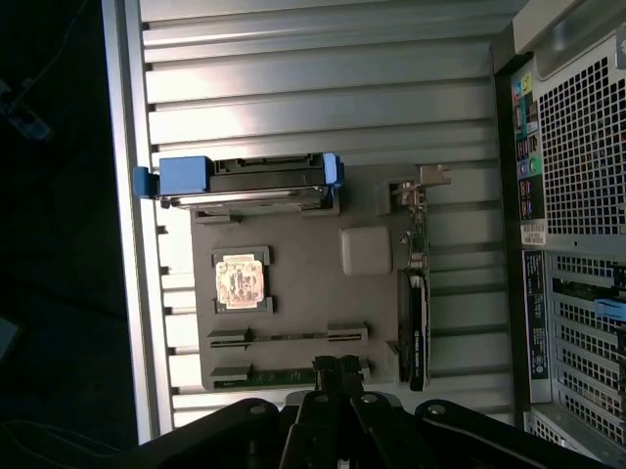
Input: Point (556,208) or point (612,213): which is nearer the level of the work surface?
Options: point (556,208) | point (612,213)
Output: point (556,208)
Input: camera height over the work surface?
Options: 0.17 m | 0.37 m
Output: 0.37 m
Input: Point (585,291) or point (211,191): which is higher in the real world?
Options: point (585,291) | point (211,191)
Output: point (211,191)
